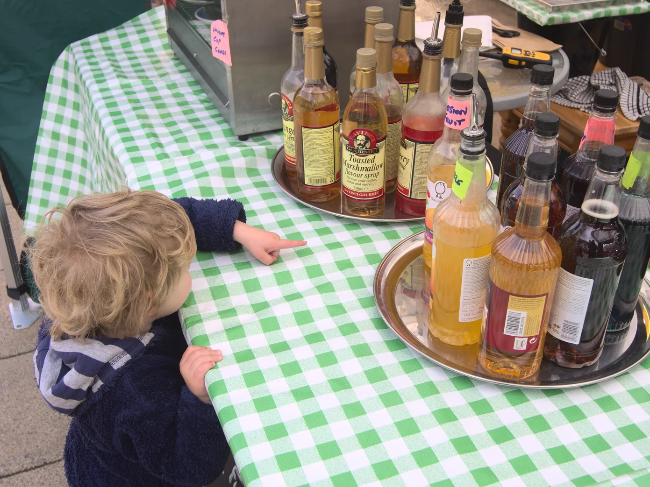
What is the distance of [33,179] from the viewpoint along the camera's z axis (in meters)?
1.75

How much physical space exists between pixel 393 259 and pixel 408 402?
299 mm

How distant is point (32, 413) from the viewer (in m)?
1.76

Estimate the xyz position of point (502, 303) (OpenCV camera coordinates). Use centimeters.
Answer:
(21, 7, 70)

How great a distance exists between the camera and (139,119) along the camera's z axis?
151cm

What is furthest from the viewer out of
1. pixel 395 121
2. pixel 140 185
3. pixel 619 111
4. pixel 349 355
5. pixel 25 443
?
pixel 619 111

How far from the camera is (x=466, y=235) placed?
74 centimetres

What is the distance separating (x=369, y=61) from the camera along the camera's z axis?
2.88 feet

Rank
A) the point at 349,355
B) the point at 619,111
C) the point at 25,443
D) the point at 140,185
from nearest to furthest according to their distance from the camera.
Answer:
the point at 349,355 < the point at 140,185 < the point at 25,443 < the point at 619,111

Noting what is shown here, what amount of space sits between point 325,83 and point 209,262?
37cm

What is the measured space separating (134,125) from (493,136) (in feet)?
7.06

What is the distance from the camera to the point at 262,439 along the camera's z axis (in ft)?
2.34

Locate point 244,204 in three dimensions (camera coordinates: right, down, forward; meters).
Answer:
(-0.17, -0.08, 1.20)

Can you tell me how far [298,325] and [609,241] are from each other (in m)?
0.45

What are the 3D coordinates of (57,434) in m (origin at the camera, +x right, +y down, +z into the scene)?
(-0.77, 0.55, 1.71)

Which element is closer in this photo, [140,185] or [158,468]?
[158,468]

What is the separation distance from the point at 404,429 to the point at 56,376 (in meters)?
0.53

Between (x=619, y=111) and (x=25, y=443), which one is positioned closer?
(x=25, y=443)

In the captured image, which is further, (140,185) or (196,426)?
(140,185)

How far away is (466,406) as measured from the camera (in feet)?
2.45

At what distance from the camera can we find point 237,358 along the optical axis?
2.73 ft

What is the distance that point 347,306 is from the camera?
0.92m

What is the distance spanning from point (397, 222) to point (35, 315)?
1493mm
